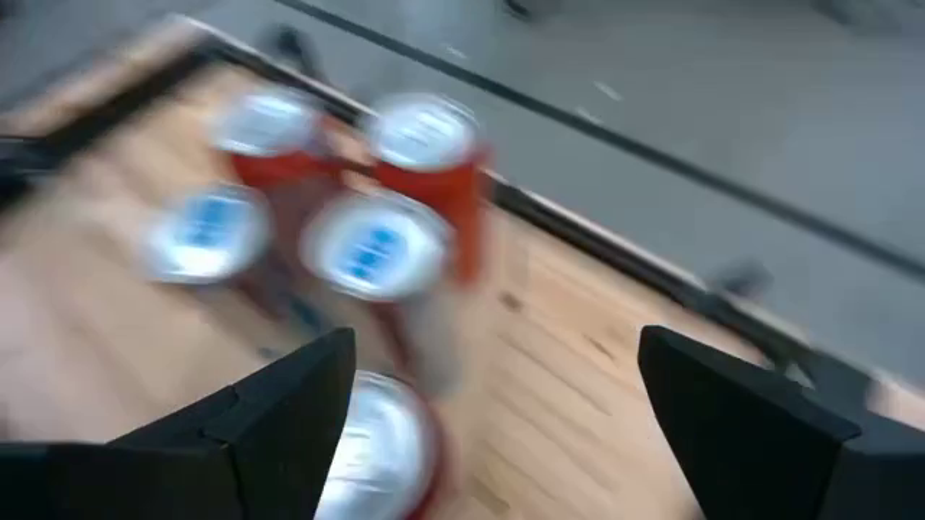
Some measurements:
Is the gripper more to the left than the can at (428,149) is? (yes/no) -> No.
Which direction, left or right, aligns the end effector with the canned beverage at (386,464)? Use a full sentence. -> Horizontally, the canned beverage at (386,464) is offset from the gripper to the left.
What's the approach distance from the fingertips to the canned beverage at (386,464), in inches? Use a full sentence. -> The forward distance from the fingertips along the gripper's pointing direction to the canned beverage at (386,464) is 1.0 in.
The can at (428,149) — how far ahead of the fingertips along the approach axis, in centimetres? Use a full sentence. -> Looking down the gripper's axis, the fingertips are behind the can at (428,149) by 14.1 cm.
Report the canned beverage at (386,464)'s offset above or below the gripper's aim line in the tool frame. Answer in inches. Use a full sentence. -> In gripper coordinates, the vertical correction needed to align with the canned beverage at (386,464) is 2.4 in down.
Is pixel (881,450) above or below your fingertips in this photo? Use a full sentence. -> In the photo, pixel (881,450) is below the fingertips.
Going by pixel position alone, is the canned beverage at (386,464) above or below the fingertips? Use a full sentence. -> The canned beverage at (386,464) appears below the fingertips in the 2D image.
